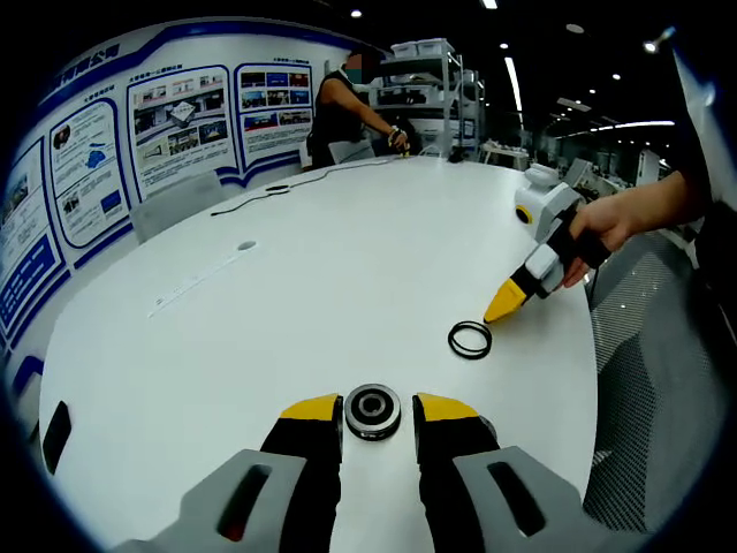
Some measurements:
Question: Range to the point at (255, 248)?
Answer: Close to 17.1 inches.

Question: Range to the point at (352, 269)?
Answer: Close to 13.9 inches.

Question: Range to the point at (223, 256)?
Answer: Close to 16.5 inches.

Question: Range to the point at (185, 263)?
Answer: Close to 16.3 inches.

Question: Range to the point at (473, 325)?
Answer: Close to 9.8 inches.

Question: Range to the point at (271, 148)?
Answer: Close to 79.8 inches.

